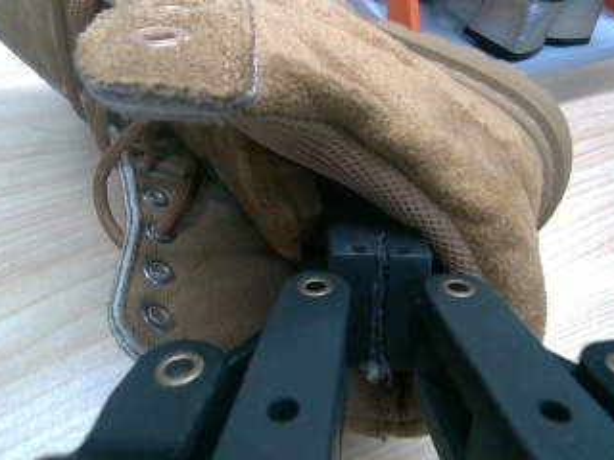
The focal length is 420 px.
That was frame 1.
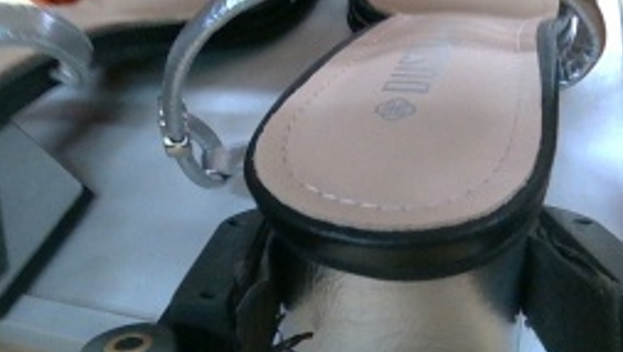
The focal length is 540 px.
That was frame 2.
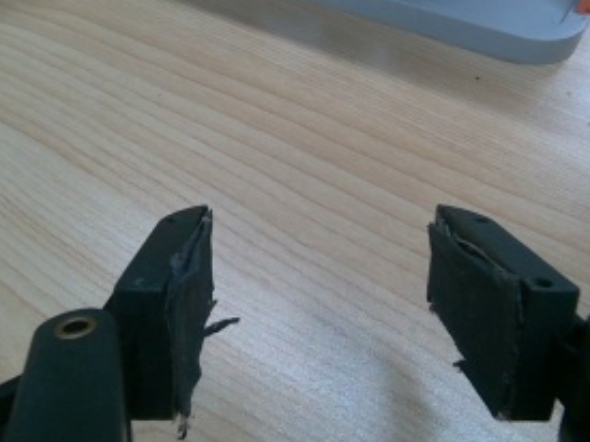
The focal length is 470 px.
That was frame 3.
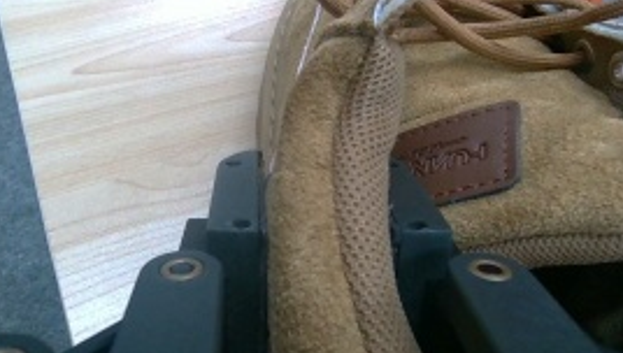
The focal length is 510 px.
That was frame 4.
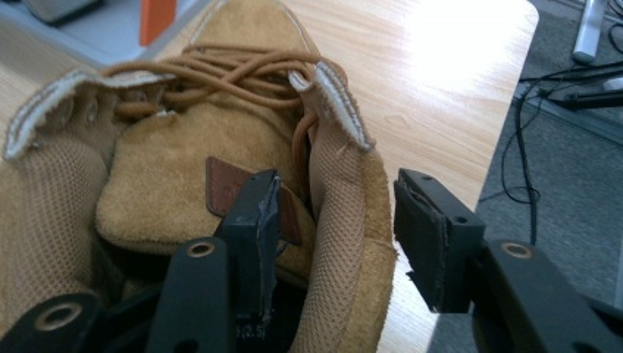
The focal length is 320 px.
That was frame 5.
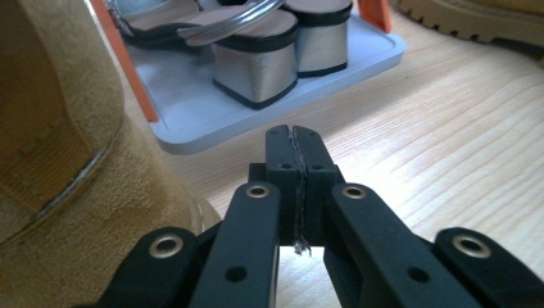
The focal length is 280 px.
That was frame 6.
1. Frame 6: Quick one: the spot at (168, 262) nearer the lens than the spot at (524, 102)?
Yes
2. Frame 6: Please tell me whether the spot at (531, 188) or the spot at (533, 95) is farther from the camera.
The spot at (533, 95)
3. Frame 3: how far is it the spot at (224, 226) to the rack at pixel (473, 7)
Approx. 159 millimeters
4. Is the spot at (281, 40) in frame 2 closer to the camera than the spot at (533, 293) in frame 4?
No
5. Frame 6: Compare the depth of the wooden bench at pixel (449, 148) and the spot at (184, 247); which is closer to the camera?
The spot at (184, 247)
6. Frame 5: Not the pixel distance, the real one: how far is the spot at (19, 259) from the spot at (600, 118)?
Approx. 1445 millimeters
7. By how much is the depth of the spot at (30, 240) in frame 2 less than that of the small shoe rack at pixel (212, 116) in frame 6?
52 millimeters
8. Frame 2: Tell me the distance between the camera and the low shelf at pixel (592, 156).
Approx. 154 millimeters
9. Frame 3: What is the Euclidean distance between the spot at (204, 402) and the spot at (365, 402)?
Approx. 43 millimeters
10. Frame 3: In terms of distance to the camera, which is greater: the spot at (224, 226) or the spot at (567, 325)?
The spot at (224, 226)
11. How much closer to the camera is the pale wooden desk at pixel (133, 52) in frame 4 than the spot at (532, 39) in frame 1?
50 millimeters
